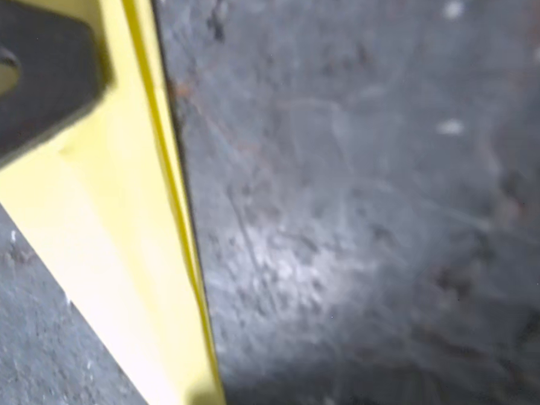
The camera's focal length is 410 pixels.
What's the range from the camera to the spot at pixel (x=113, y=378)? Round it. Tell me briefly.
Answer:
About 11cm.
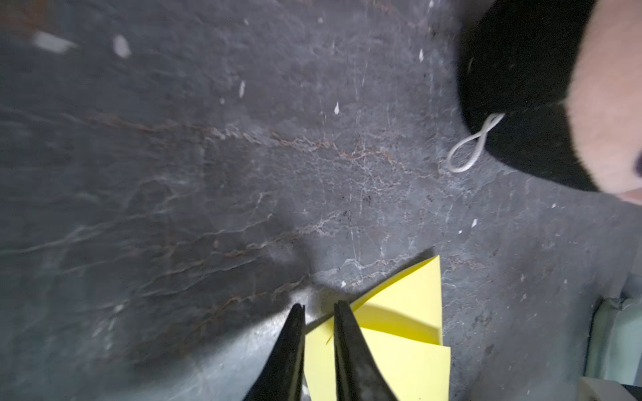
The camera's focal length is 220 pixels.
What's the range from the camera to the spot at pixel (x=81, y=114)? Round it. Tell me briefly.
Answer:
About 6cm.
